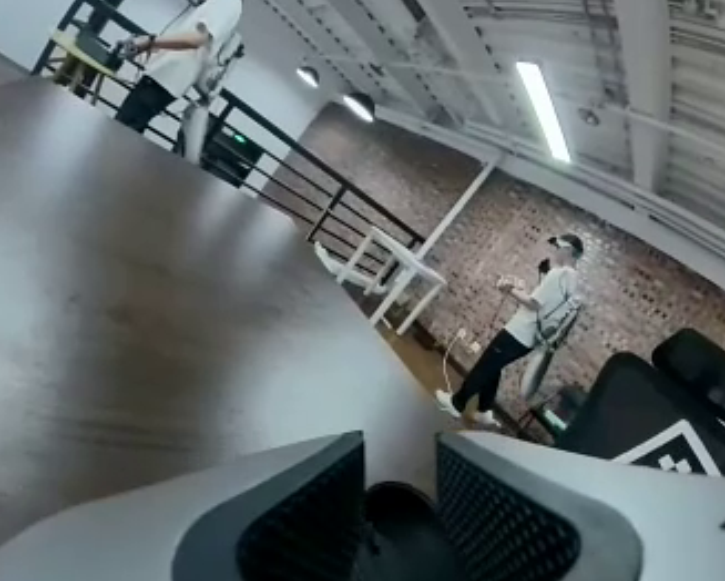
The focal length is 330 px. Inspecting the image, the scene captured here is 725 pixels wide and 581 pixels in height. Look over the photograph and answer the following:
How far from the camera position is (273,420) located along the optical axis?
304 mm

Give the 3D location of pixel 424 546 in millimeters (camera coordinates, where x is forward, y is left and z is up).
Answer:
(232, -44, -204)

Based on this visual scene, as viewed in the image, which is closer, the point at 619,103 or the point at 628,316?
the point at 619,103

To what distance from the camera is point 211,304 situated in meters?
0.394

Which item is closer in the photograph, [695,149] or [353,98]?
[695,149]

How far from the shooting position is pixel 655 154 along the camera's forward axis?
74.46 inches

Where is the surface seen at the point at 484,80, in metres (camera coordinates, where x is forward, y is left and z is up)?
(2.983, -1.250, 2.210)

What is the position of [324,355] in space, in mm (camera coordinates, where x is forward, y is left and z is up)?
(474, 54, -92)

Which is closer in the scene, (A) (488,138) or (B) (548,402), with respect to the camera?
(B) (548,402)

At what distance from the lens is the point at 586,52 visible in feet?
6.042

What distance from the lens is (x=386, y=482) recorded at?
0.264 m

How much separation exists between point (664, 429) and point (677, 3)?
220.5 cm

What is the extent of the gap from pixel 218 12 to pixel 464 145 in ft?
12.234

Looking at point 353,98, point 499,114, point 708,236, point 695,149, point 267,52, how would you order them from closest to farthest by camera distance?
point 695,149
point 708,236
point 499,114
point 353,98
point 267,52

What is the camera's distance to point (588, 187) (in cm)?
304.4

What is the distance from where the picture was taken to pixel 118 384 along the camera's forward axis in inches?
8.73

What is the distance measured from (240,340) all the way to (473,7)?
11.038 ft

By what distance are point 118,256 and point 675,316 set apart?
143.41 inches

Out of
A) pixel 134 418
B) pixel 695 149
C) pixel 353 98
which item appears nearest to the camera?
pixel 134 418

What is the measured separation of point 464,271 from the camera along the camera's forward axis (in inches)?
153.97

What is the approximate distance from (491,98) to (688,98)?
208.3cm

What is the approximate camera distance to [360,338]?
61.2 centimetres

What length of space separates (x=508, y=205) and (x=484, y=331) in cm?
156.6
